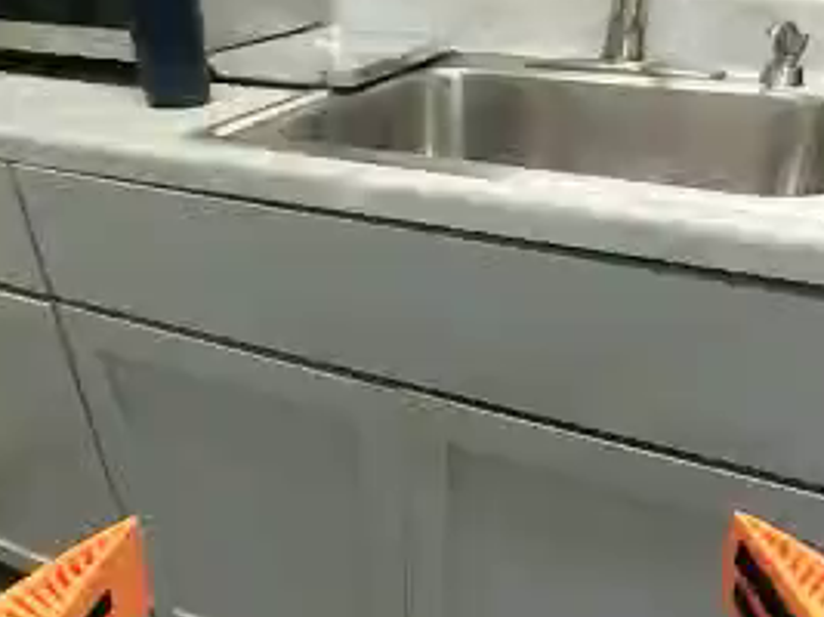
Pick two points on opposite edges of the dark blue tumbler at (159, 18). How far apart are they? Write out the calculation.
True size ≈ 7.6 cm
Opposite edges: (130, 22), (203, 14)
Size in the image = √((203 - 130)² + (22 - 14)²) = 73 px
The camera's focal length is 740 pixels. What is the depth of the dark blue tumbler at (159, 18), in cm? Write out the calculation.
Distance from the camera = focal length · true size / size in the image = 740 · 7.6 / 73 = 77.0 cm
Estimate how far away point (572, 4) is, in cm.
103.6
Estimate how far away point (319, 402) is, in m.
0.748
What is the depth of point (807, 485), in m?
0.581
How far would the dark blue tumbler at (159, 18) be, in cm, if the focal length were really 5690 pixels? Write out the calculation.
Distance from the camera = focal length · true size / size in the image = 5690 · 7.6 / 73 = 592.4 cm
